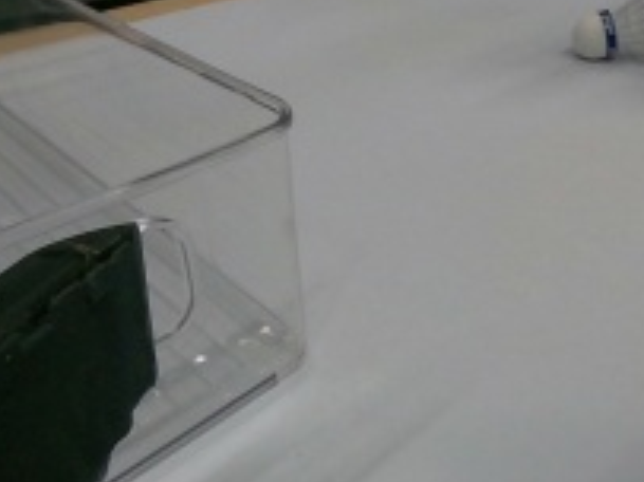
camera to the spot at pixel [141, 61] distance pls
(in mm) About 208 millimetres.
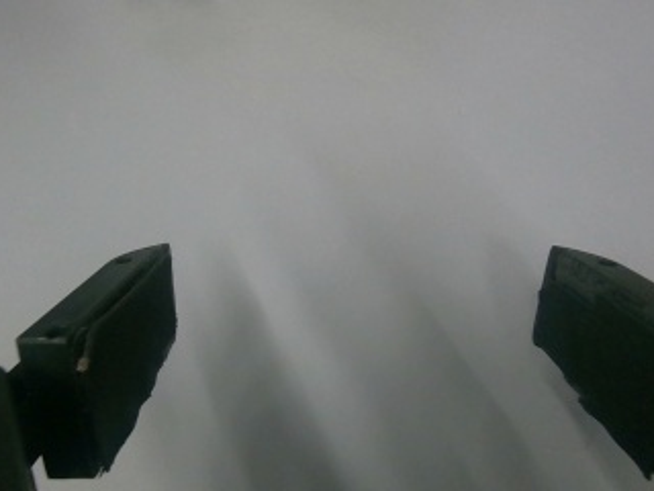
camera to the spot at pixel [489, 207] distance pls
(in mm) About 147 millimetres.
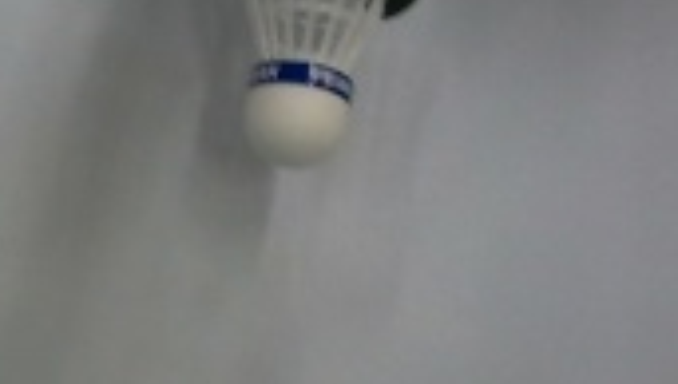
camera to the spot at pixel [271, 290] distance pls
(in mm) About 249 millimetres.
